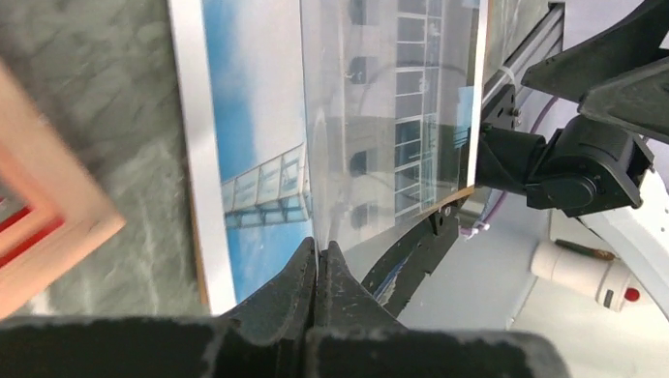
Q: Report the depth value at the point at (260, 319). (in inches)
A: Its depth is about 3.0 inches.
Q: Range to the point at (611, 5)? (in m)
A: About 0.528 metres.
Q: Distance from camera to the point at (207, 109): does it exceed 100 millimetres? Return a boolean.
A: true
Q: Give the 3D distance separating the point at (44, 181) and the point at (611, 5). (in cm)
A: Just about 63.9 centimetres.
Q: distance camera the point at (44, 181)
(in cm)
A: Around 14.1 centimetres.
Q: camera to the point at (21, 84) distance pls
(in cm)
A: About 14.5 centimetres.
